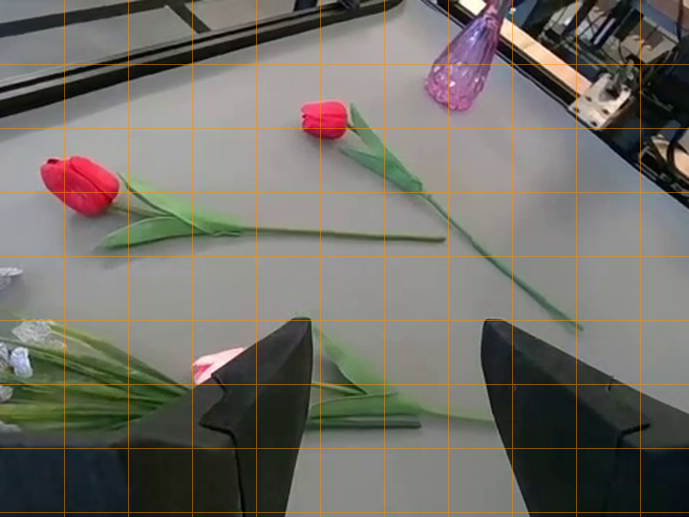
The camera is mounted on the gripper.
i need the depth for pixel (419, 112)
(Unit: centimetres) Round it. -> about 54 centimeters
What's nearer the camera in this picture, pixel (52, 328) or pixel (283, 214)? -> pixel (52, 328)
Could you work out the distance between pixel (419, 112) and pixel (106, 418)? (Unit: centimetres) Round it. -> about 44 centimeters
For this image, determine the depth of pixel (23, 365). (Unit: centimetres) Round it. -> about 25 centimeters
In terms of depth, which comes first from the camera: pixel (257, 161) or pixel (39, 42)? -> pixel (257, 161)
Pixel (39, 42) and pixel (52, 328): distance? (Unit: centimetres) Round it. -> about 191 centimeters
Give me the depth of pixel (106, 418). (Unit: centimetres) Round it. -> about 26 centimeters
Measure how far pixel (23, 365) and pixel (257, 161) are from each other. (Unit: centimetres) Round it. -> about 24 centimeters
